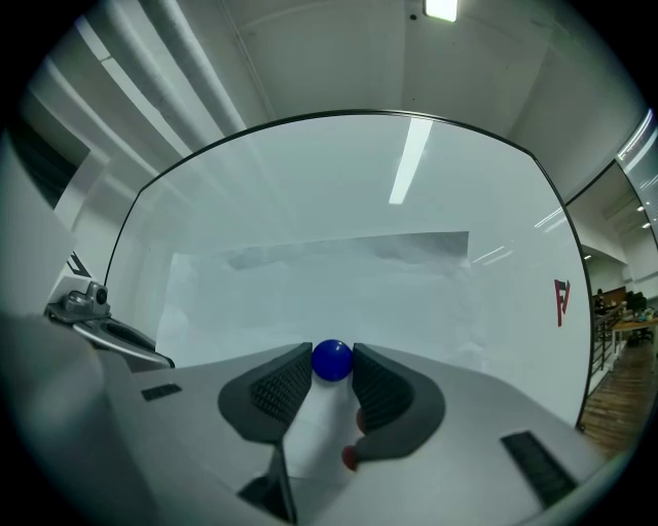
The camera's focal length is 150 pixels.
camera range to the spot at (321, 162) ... 16.9 cm
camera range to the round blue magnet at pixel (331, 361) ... 9.7 cm
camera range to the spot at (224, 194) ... 17.9 cm
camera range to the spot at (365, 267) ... 12.2 cm
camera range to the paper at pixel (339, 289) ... 11.9 cm
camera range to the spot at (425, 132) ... 17.4 cm
